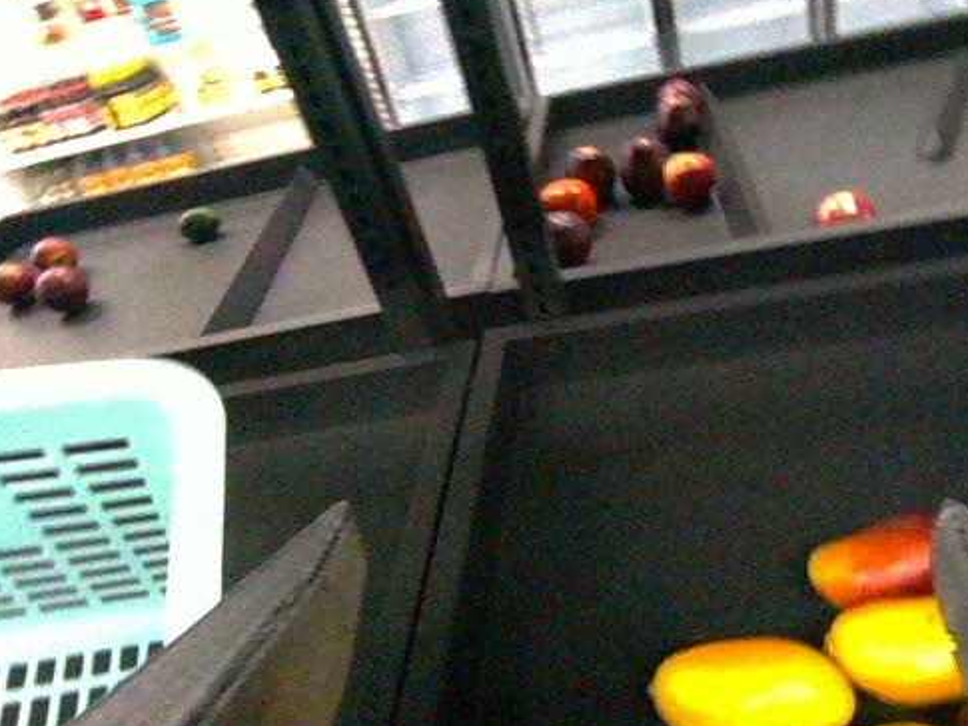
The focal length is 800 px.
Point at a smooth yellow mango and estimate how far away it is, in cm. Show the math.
Position in the image: (749, 695)
Edges: (656, 709), (843, 678)
Size in pixels = √((843 − 656)² + (709 − 678)²) = 190 px
Actual size ≈ 11.7 cm
Distance = focal length × actual size ÷ size in pixels = 800 × 11.7 ÷ 190 = 49.3 cm
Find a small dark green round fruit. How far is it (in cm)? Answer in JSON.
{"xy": [198, 226], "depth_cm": 146.3}
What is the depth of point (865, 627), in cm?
50.2
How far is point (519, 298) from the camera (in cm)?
88.6
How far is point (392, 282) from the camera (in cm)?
85.1
